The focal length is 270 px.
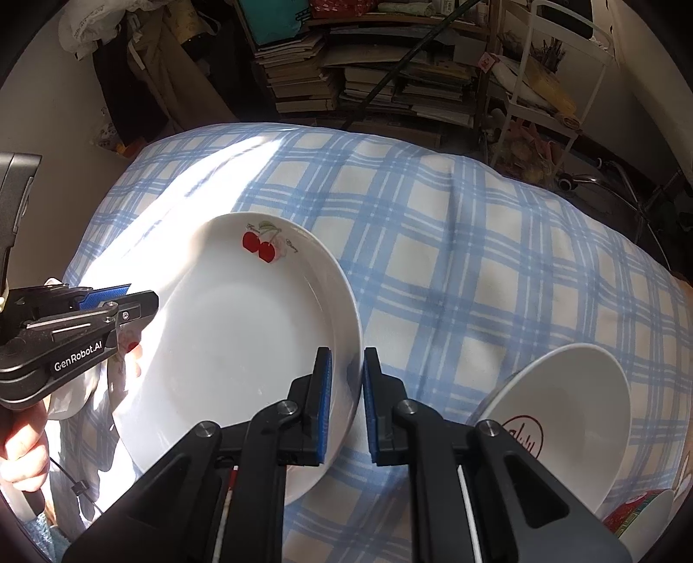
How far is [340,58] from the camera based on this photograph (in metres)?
0.56

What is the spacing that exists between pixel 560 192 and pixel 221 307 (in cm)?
96.0

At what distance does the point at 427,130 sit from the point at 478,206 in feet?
2.37

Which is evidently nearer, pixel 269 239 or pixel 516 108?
pixel 269 239

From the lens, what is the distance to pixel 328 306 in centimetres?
14.0

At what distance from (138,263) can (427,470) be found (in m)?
0.27

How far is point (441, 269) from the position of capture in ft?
0.52

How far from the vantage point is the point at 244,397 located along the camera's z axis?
0.464 ft

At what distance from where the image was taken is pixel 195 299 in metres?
0.17

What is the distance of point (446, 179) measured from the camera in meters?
0.18

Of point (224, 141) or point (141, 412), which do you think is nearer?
point (141, 412)

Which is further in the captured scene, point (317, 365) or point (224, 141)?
point (224, 141)

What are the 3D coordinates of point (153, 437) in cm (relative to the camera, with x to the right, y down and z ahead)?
(-13.5, 10.6, 13.0)

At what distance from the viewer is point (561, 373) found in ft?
0.28

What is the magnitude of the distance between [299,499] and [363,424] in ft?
0.20

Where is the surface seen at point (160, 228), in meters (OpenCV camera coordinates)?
(-0.177, -0.057, 0.207)

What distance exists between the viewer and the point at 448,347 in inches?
5.54

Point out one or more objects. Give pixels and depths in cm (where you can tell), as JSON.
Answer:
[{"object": "red patterned dish", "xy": [641, 511]}, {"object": "red logo", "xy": [531, 434], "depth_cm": 10.6}, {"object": "white wire rack", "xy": [559, 82]}, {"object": "cloth", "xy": [477, 243], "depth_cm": 15.8}]
